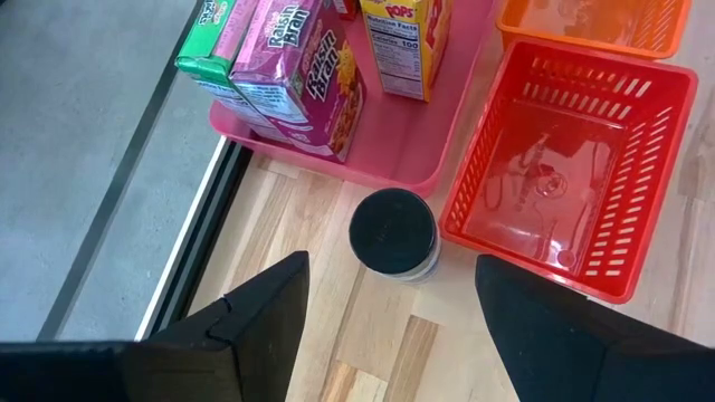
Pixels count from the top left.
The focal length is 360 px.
the dark-lidded jar at (392, 232) grip opening (inches): 1.8
farthest of the dark-lidded jar at (392, 232) and the red basket at (570, 191): red basket
